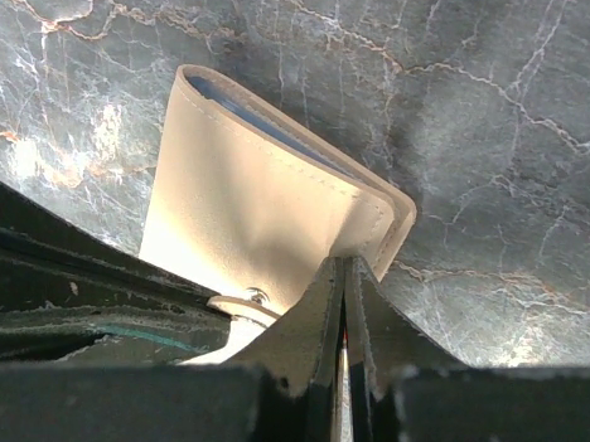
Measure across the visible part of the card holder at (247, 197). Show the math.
Real size ≈ 7.7 cm
Opposite edges: (159, 154), (387, 268)
Apparent size = √((387 − 159)² + (268 − 154)²) = 255 px
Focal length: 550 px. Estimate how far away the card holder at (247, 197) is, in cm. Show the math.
Depth = focal length × real size ÷ apparent size = 550 × 7.7 ÷ 255 = 16.6 cm
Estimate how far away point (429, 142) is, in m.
0.135
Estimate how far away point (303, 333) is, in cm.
9.1
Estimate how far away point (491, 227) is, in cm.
13.5
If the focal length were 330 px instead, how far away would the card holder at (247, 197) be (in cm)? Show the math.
Depth = focal length × real size ÷ apparent size = 330 × 7.7 ÷ 255 = 10.0 cm
